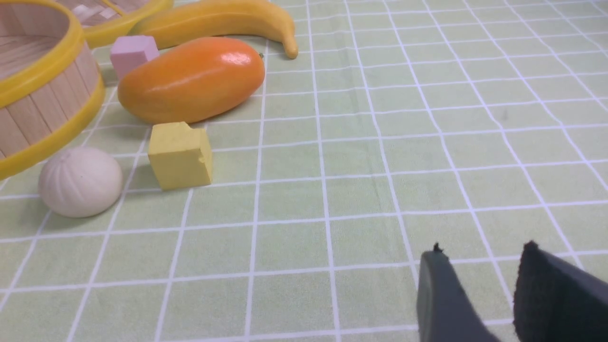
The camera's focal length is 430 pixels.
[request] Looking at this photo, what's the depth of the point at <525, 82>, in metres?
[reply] Close to 0.390 metres.
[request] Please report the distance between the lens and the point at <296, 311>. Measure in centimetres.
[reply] About 24.0 centimetres.
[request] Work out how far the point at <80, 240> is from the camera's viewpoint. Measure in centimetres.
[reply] It's about 28.5 centimetres away.
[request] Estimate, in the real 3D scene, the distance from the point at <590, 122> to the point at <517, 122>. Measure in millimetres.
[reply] It comes to 56 millimetres.
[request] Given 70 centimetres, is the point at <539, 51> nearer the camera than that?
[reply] yes
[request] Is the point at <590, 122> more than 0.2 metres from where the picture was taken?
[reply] yes
